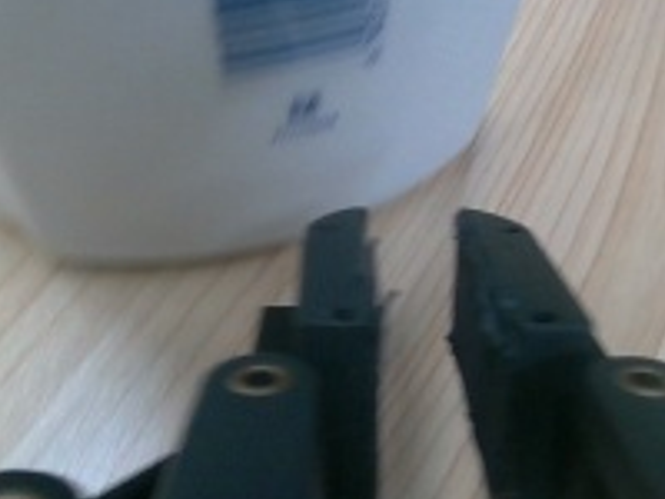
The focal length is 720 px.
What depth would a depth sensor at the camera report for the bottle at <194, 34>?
About 9.4 centimeters.
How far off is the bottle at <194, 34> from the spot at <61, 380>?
Estimated: 6.7 centimeters.
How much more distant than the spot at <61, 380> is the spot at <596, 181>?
It's 2.6 centimeters farther away.
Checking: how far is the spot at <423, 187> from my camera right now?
Its depth is about 14.9 centimeters.
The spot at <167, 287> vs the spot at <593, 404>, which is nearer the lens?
The closer one is the spot at <593, 404>.
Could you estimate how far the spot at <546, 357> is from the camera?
The depth is 8.0 centimeters.
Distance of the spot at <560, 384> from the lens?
I'd estimate 8.1 centimeters.
